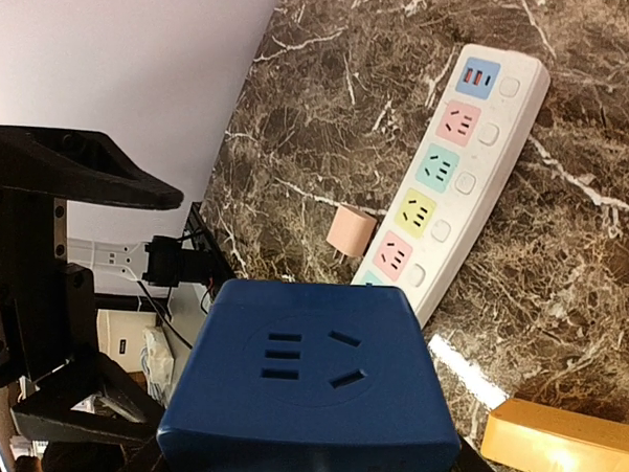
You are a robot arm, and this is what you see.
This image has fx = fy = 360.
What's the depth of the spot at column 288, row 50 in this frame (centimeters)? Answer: 55.9 centimeters.
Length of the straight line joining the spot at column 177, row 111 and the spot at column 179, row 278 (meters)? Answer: The distance is about 0.349 meters.
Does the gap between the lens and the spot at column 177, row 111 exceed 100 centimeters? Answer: No.
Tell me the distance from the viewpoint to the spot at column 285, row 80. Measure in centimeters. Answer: Estimated at 55.3 centimeters.
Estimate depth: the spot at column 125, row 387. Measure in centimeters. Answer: Depth: 14.7 centimeters.
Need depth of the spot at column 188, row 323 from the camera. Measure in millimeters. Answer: The camera is 744 millimeters from the spot at column 188, row 323.
